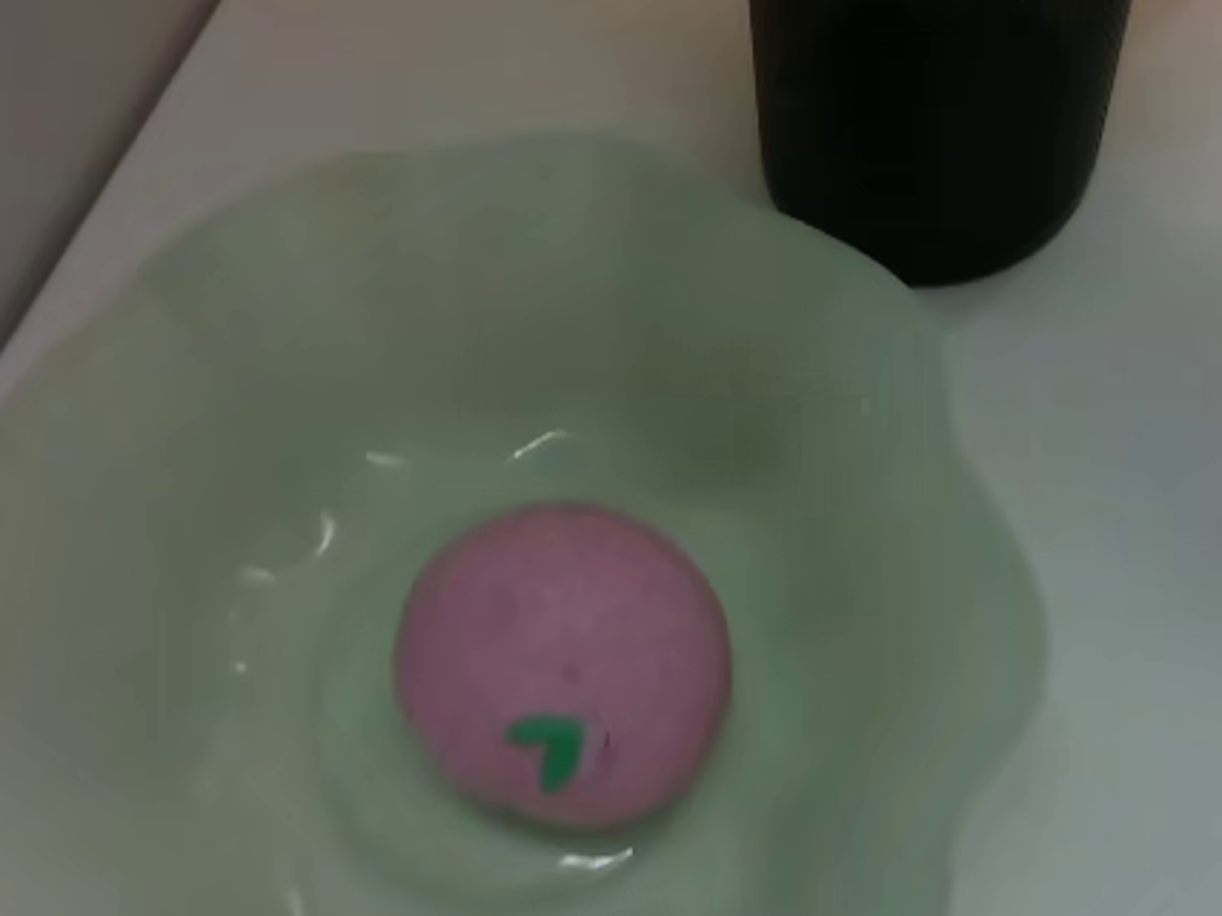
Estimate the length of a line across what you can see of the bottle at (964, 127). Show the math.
True span ≈ 7.6 cm
Opposite edges: (759, 127), (1103, 127)
Span in the image = 1103 - 759 = 344 px
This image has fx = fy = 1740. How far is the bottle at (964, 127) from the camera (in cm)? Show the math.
Depth = focal length * true span / span in the image = 1740 * 7.6 / 344 = 38.4 cm
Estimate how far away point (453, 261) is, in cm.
38.0
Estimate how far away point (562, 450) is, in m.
0.404
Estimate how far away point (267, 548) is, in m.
0.397
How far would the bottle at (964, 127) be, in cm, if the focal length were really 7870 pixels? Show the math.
Depth = focal length * true span / span in the image = 7870 * 7.6 / 344 = 173.9 cm
